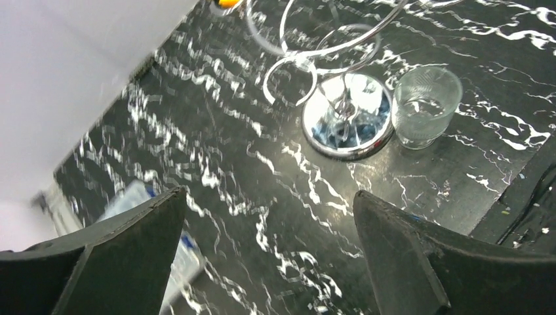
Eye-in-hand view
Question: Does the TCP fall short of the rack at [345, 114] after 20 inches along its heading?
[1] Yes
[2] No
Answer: 2

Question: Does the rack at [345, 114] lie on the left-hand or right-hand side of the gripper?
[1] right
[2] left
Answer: 1

